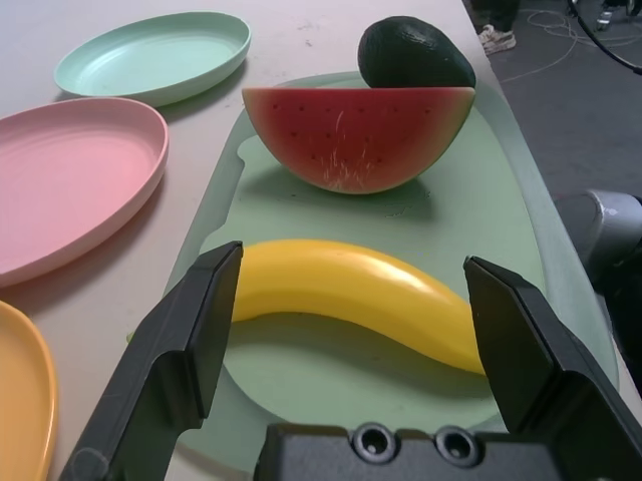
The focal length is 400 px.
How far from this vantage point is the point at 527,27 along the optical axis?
220.9 centimetres

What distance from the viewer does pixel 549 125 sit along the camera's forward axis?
1.591 meters

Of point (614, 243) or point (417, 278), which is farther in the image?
point (614, 243)

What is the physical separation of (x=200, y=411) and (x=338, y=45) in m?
0.443

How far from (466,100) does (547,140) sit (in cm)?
157.8

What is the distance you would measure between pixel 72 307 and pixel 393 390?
0.194m

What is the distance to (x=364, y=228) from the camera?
0.250 metres

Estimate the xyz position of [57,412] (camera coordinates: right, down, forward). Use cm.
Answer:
(-11.8, 7.6, 17.7)

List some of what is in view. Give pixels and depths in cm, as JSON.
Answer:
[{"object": "banana", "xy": [351, 291], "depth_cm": 18.3}]

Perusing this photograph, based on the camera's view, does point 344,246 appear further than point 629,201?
No

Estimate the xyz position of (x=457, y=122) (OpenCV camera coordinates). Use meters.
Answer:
(0.076, -0.067, 0.220)

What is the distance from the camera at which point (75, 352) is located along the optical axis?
215 mm

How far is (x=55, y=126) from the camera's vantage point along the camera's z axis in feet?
1.176

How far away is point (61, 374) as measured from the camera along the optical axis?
208 mm

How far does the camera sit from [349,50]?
1.420ft

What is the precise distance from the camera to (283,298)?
19.2cm

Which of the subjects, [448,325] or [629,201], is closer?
[448,325]

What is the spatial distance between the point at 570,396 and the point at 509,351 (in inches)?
0.73
